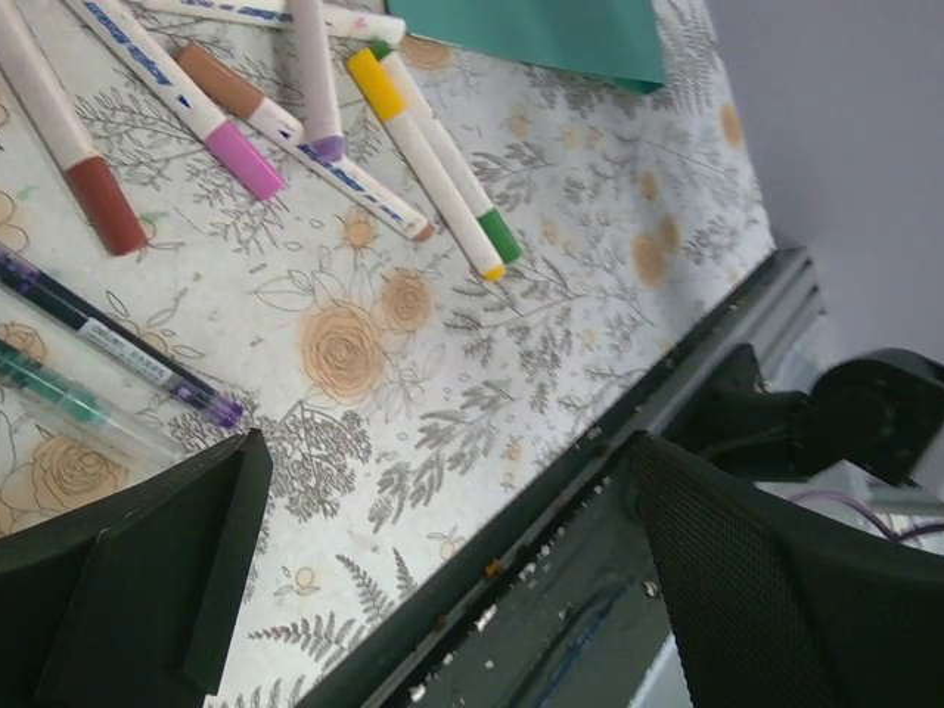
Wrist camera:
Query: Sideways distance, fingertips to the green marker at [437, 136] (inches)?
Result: left 0.3 inches
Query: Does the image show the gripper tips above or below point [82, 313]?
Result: below
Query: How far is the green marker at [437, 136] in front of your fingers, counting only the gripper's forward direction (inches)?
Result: approximately 7.6 inches
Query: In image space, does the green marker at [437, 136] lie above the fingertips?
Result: yes
